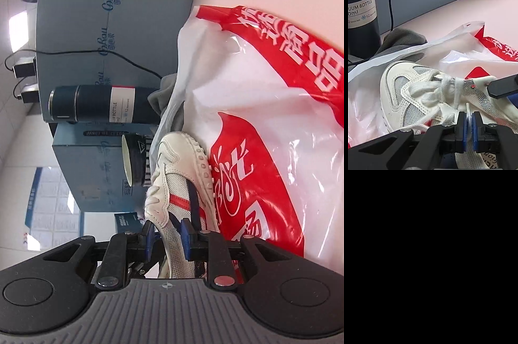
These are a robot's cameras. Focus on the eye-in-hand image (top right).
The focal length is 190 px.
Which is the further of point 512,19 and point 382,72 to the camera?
point 512,19

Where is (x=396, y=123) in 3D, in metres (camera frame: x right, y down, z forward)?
(-0.039, 0.039, 0.192)

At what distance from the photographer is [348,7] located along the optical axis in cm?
24.0

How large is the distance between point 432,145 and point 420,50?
0.720ft

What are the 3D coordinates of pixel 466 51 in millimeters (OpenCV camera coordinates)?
(59, -58, 325)

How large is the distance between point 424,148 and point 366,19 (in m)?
0.24

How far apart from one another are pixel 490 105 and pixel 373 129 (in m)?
0.14

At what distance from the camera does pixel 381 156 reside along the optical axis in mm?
74

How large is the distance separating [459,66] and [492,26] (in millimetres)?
192

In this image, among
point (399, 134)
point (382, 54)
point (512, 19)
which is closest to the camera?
point (399, 134)

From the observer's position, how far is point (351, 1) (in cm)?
23.5

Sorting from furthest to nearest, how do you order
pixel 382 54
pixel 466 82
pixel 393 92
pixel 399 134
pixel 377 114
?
pixel 382 54 > pixel 377 114 > pixel 393 92 > pixel 466 82 > pixel 399 134

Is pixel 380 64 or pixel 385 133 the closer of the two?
pixel 385 133

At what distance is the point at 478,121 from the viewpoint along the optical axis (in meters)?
0.12

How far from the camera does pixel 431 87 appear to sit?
190mm

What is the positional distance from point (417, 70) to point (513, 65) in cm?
14.9

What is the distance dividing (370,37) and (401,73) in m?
0.11

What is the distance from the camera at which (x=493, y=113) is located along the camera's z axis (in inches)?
6.59

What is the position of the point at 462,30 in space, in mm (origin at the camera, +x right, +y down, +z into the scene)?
(54, -103, 346)

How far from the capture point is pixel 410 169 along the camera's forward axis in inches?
2.57

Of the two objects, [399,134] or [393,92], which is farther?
[393,92]

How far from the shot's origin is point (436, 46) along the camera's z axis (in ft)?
1.01

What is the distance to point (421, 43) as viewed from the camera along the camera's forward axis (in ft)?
1.01
